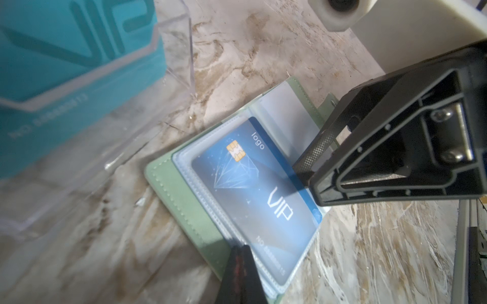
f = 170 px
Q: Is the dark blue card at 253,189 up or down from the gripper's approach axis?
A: up
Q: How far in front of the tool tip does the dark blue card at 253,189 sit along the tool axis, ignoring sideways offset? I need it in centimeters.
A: roughly 2.6 centimeters
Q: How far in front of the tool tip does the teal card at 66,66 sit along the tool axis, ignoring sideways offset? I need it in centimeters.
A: roughly 1.1 centimeters
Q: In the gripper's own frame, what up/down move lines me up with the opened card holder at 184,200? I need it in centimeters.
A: 2.9 centimeters up
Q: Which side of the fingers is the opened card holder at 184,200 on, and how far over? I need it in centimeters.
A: 2.8 centimeters to the left
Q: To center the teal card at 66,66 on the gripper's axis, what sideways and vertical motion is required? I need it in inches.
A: 2.5 inches to the left; 3.5 inches up
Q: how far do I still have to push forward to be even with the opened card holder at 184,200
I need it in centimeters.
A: roughly 1.1 centimeters
